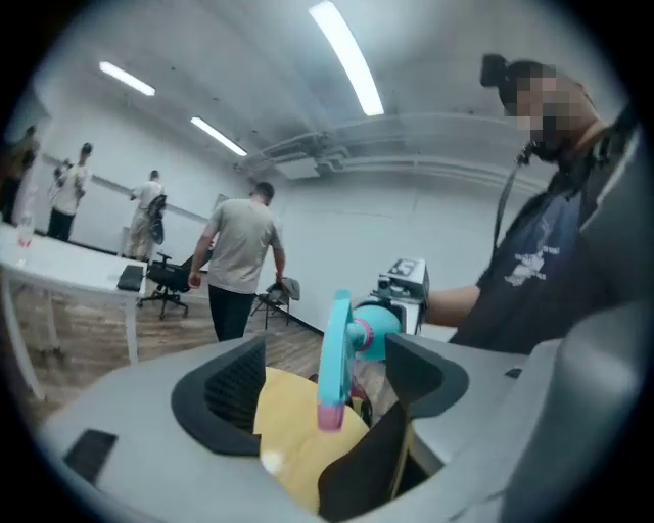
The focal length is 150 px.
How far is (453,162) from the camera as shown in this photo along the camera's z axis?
64.54 inches

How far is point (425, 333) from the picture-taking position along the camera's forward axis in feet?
6.666

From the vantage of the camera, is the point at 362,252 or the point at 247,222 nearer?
the point at 247,222

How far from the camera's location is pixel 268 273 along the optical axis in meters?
3.719

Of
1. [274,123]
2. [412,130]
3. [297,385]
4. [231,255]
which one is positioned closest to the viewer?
[297,385]

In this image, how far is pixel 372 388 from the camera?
1.513 m

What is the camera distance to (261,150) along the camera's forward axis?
2.991 meters

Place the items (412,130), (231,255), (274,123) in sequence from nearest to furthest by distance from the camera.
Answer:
(231,255) < (412,130) < (274,123)

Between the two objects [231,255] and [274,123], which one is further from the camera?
[274,123]

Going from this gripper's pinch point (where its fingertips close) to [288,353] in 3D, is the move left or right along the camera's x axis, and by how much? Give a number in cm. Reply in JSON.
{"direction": "left", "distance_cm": 53.9}

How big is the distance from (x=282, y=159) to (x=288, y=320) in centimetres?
351.7

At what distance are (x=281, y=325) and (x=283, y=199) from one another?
316.5 cm

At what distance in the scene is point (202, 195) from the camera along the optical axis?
3.640 meters

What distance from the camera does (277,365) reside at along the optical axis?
5.178ft

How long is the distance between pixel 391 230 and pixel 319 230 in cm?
146.8

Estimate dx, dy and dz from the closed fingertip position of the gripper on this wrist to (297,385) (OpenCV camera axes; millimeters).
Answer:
(-120, 429, 378)

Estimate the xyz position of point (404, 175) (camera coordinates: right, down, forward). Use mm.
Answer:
(1468, -1622, 2548)

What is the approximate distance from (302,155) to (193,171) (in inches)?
131.12

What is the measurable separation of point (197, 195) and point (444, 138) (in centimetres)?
608.3

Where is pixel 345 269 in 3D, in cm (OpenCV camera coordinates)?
(34.3, 17.1, 280.3)

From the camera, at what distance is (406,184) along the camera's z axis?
8.228 feet

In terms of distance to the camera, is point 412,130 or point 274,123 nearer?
point 412,130

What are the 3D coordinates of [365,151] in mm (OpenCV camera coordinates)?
(772, -2199, 2701)

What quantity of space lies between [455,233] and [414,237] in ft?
2.225

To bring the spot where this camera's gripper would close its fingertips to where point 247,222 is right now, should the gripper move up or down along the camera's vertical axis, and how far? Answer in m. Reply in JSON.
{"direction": "up", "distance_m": 0.338}

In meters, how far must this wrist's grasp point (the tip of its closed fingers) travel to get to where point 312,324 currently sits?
3.099

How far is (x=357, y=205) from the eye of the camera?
290.8 cm
